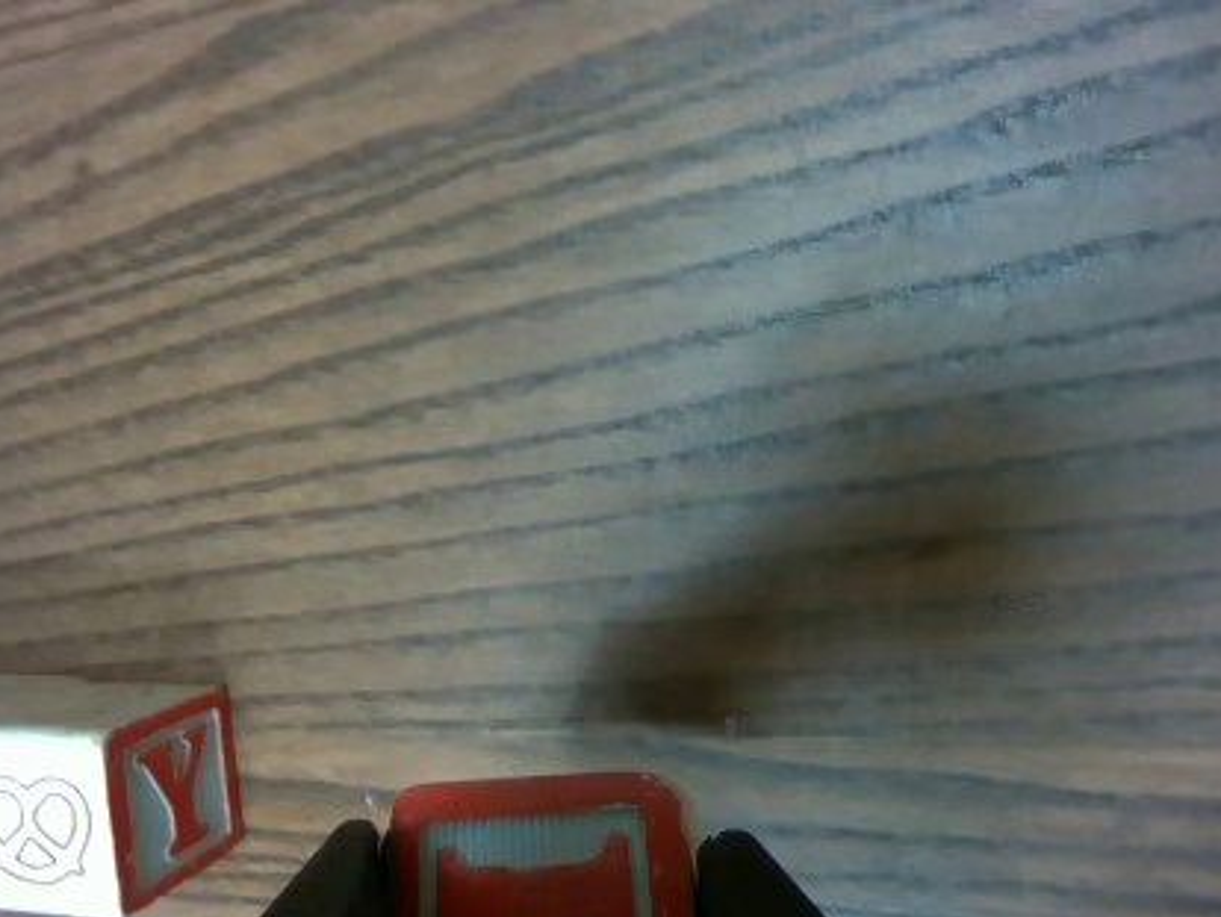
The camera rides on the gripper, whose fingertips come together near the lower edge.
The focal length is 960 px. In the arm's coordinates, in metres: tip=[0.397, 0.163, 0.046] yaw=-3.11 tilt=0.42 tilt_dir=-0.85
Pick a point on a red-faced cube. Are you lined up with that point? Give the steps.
Red-faced cube: at (541, 859)
Going straight down, the gripper lands at: (573, 877)
Error right in the image ≈ 0.000 m
Error up in the image ≈ 0.007 m
Image right, in the arm's axes = (cos(yaw), sin(yaw)) = (cos(-3.11), sin(-3.11)) = (-1.000, -0.032)
Image up, in the arm's axes = (-sin(yaw), cos(yaw)) = (0.032, -1.000)
Move = error right · image right + error up · image up = 0.000 · (-1.000, -0.032) + 0.007 · (0.032, -1.000) = (0.000, -0.007) m
Target = tip + move = (0.397, 0.163) + (0.000, -0.007) = (0.397, 0.156) m
Length of the move = √(0.000² + (-0.007)²) = 0.007 m
Lined up (within 0.02 m)? 0.007 < 0.02, so yes
